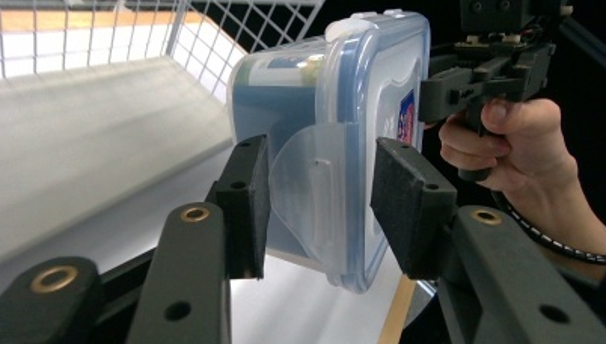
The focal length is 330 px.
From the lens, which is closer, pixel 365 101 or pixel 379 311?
pixel 365 101

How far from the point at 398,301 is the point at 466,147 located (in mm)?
217

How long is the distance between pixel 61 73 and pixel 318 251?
337 millimetres

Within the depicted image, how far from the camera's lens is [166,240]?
0.066m

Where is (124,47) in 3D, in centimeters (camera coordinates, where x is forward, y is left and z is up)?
(40.2, 22.2, 15.5)

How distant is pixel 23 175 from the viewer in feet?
0.796

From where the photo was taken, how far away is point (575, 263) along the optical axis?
0.280m

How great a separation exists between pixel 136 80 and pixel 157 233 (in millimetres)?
194

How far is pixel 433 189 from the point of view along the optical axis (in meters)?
0.081

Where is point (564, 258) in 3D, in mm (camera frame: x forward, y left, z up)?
(283, -226, -75)

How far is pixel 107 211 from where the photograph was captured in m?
0.272

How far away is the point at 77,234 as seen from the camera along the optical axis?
250mm

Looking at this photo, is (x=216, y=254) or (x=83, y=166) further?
(x=83, y=166)

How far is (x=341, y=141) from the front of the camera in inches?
4.44

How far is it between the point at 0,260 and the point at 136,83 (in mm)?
227

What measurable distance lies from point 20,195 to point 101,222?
56 mm

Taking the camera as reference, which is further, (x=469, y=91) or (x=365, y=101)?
(x=469, y=91)

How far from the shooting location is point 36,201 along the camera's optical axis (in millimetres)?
237

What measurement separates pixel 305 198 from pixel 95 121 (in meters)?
0.271

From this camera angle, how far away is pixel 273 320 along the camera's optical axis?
0.289m

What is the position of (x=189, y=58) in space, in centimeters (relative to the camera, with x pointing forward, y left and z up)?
(47.1, 16.5, 16.5)

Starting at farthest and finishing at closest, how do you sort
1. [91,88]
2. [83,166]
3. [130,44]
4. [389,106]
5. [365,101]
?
[130,44]
[91,88]
[83,166]
[389,106]
[365,101]

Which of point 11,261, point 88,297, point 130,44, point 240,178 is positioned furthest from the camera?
point 130,44
